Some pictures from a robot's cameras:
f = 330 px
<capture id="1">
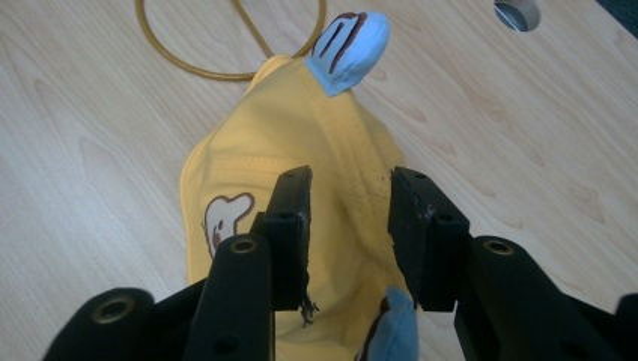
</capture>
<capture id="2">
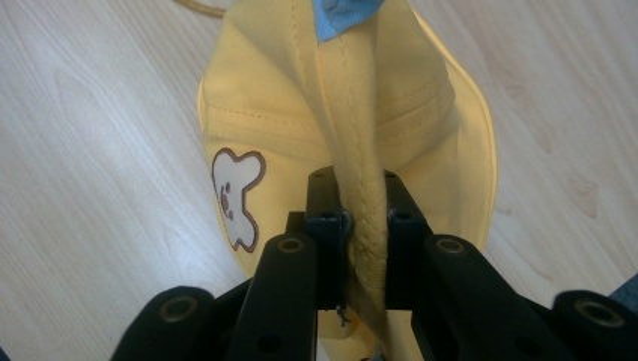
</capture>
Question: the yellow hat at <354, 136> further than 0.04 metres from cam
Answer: yep

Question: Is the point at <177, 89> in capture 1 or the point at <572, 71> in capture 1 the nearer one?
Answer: point at <177, 89> in capture 1

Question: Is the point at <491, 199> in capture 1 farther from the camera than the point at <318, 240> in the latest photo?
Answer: yep

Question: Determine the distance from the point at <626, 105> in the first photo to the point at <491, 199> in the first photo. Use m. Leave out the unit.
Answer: 0.181

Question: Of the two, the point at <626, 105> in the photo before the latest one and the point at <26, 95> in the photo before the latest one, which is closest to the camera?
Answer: point at <26, 95> in the photo before the latest one

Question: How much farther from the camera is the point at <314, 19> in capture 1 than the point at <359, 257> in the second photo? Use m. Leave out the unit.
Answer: 0.206

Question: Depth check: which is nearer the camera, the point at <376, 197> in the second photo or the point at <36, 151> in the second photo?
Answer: point at <376, 197> in the second photo

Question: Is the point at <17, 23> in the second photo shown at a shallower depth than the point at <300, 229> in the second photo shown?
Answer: nope

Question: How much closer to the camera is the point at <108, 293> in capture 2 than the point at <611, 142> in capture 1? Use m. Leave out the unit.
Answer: 0.076

